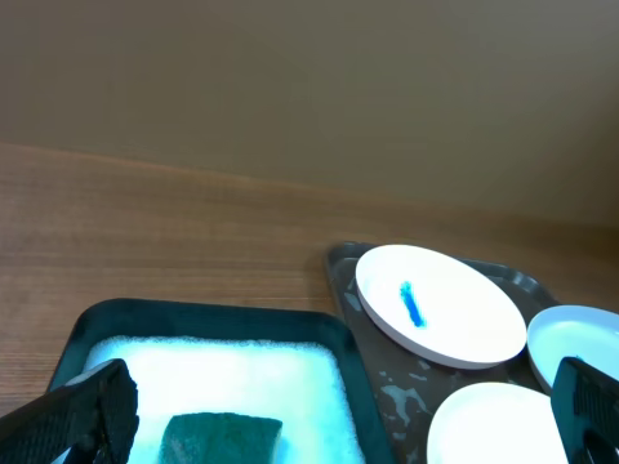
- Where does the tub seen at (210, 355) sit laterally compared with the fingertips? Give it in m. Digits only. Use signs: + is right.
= -0.10
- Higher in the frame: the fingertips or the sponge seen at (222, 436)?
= the fingertips
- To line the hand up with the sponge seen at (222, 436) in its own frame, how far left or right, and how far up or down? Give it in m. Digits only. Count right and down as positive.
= -0.07, 0.13
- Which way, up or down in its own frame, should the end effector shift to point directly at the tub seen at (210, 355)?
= down
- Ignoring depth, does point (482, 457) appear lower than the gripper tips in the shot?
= yes
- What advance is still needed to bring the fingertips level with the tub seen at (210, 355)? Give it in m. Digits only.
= 0.16
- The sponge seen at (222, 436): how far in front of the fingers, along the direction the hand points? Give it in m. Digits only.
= 0.09
